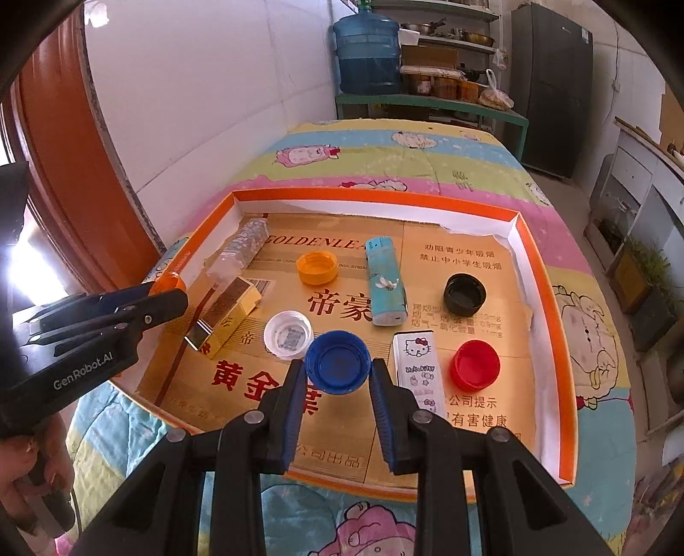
Camera-wise, the red cap at 476,365 or the teal lighter at 384,287, which is closer? Use a full sentence.
Comparing how far the red cap at 476,365 and the teal lighter at 384,287 are from the camera, the nearer is the red cap.
Camera-wise, the surface at 388,229 or the blue bottle cap at 337,362, which is closer? Use a full sentence.
Comparing how far the surface at 388,229 and the blue bottle cap at 337,362 are from the camera, the nearer is the blue bottle cap at 337,362.
Camera-wise, the yellow-orange cap at 317,267 or the cartoon cloth at 410,163, which is closer? Use a full sentence.
Comparing how far the yellow-orange cap at 317,267 and the cartoon cloth at 410,163 are from the camera, the nearer is the yellow-orange cap.
Camera-wise, the matchbox at 233,316 or the Hello Kitty lighter at 419,368, which is closer? Use a full sentence.
Comparing how far the matchbox at 233,316 and the Hello Kitty lighter at 419,368 are from the camera, the nearer is the Hello Kitty lighter.
Camera-wise, the white cap at 287,333 or the white wall at 205,93, which is closer? Use a full sentence.
Comparing how far the white cap at 287,333 and the white wall at 205,93 are from the camera, the nearer is the white cap.
Camera-wise, the black cap at 464,294 or the surface at 143,136, which is closer? Use a full sentence.
Comparing how far the black cap at 464,294 and the surface at 143,136 are from the camera, the nearer is the black cap at 464,294.
